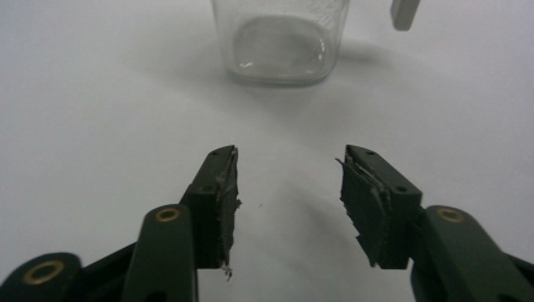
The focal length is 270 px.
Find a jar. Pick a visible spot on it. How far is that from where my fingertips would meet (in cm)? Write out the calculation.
Where the fingertips would meet: pixel (288, 166), depth ≈ 11.2 cm
Jar: pixel (281, 43), depth ≈ 19.4 cm
Ahead = object depth − fingertip depth = 19.4 − 11.2 = 8.2 cm
Right of the fingertips ≈ 0.2 cm
Down from the fingertips ≈ -8.3 cm
Total distance = √(ahead² + right² + down²) = √(8.2² + 0.2² + (-8.3)²) = 11.7 cm
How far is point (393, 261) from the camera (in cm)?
7.2
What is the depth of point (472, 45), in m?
0.19
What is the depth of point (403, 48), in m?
0.19
